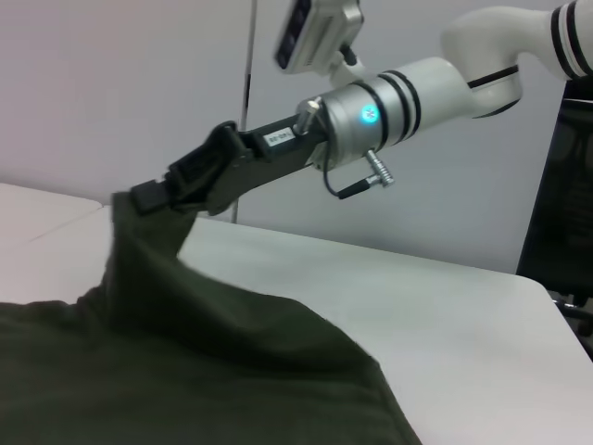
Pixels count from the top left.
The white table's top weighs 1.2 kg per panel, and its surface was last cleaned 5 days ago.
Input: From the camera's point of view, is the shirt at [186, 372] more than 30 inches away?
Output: No.
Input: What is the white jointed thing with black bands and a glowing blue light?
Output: A robot arm
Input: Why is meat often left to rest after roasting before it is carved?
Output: Resting helps the meat hold on to its juices when it is cut.
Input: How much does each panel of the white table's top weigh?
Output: 1.2 kg
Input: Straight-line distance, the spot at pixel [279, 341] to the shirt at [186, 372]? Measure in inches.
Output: About 2.9 inches.
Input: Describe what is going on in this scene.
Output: A white robot arm with a dark gripper is holding up part of a dark green piece of fabric. The rest of the fabric lies spread over a white table. A plain grey wall stands behind it, with something black at the right edge.
